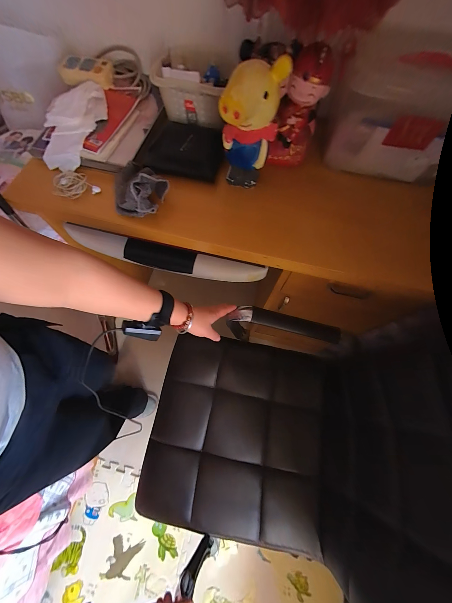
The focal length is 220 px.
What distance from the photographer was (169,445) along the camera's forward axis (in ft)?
2.04

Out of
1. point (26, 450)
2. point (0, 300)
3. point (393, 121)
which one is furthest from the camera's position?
point (393, 121)

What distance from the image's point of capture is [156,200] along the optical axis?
0.50 metres

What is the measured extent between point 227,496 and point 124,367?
78.5 cm

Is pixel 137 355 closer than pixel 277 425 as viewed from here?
No

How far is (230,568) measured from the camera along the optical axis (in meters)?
0.94

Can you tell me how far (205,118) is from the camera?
22.35 inches

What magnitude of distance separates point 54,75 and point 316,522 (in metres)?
1.32

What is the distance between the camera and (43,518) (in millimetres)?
677

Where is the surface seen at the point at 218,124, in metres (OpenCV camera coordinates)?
(-0.018, -0.444, 0.560)

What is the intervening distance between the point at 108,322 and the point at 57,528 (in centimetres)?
74.9

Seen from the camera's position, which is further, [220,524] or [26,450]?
[220,524]

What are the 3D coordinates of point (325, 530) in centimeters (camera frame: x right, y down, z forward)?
(22.9, 52.6, 51.9)

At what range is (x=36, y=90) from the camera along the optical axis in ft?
2.13

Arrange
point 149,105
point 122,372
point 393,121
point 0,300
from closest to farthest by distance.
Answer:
point 0,300
point 393,121
point 149,105
point 122,372

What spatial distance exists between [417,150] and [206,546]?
1007 millimetres

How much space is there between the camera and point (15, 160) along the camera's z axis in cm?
65.9

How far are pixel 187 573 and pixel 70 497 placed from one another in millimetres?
635

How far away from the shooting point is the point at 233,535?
0.55 meters

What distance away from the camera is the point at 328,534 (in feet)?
1.68

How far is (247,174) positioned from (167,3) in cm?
28.7

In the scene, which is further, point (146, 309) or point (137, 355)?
point (137, 355)

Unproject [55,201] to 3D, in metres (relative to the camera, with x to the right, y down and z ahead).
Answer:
(-0.380, -0.223, 0.498)
